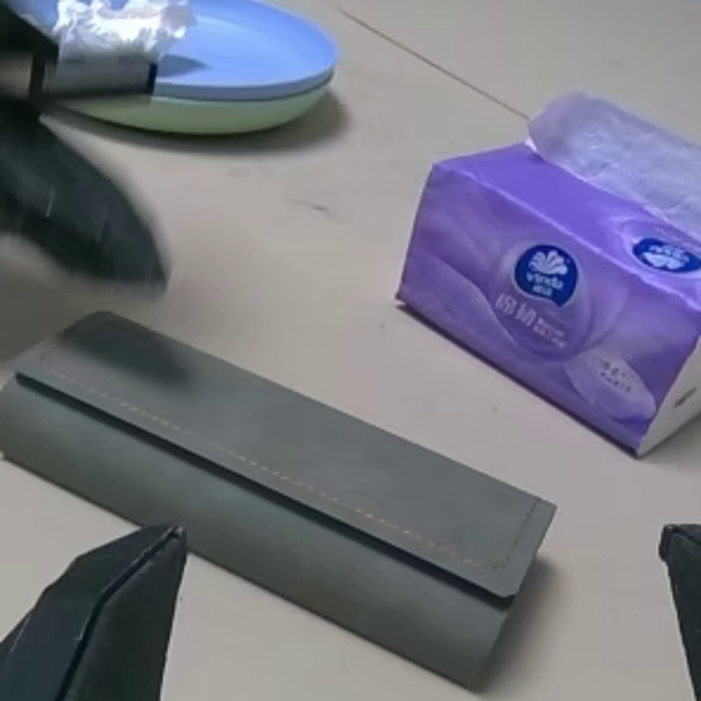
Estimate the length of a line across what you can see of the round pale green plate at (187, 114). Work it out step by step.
Actual size ~ 11.3 cm
Edge pixels: (98, 120), (313, 107)
Size in pixels = sqrt((313 - 98)**2 + (120 - 107)**2) = 215 px
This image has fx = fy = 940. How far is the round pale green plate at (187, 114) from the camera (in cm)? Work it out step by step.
Depth = focal length * actual size / size in pixels = 940 * 11.3 / 215 = 49.4 cm
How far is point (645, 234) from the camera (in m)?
0.324
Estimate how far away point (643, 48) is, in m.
0.881
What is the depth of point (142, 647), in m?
0.108
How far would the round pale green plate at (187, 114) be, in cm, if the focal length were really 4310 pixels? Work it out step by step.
Depth = focal length * actual size / size in pixels = 4310 * 11.3 / 215 = 226.5 cm
